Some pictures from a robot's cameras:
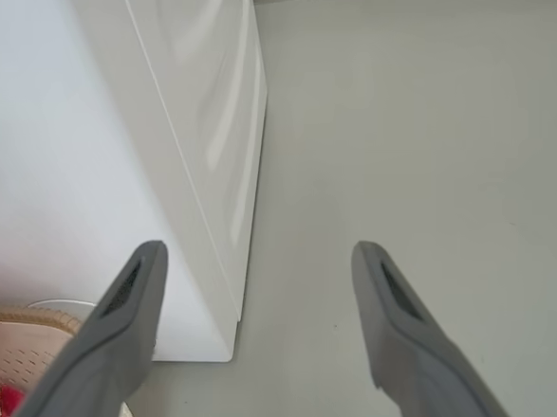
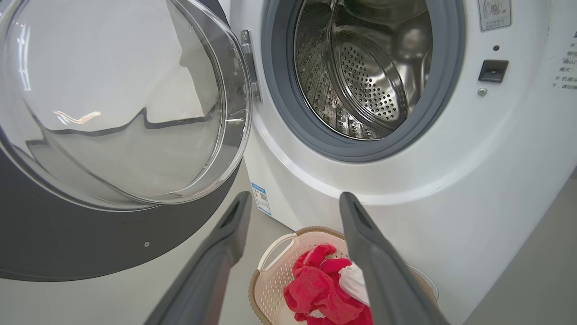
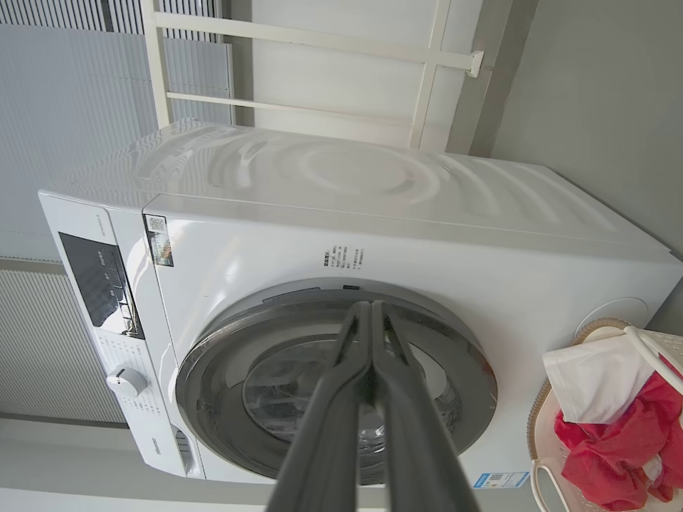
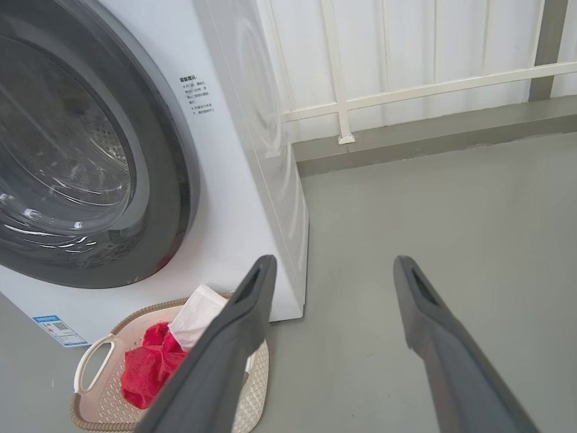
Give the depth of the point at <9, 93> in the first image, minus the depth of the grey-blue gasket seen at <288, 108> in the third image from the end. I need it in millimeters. -273 millimeters
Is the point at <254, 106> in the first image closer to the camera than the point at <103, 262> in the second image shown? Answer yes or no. No
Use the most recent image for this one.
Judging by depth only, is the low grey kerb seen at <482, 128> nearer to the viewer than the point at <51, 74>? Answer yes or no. No
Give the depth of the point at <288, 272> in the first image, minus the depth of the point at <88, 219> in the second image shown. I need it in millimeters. 260 millimeters
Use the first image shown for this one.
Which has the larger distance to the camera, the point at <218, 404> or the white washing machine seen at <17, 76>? The point at <218, 404>
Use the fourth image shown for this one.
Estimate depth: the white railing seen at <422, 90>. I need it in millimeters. 1252 millimeters
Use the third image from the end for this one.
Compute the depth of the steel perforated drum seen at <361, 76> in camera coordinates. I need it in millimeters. 716 millimeters
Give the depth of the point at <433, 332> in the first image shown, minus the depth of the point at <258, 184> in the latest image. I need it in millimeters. -420 millimeters
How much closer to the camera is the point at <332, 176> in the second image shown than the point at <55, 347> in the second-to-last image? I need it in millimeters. 1317 millimeters
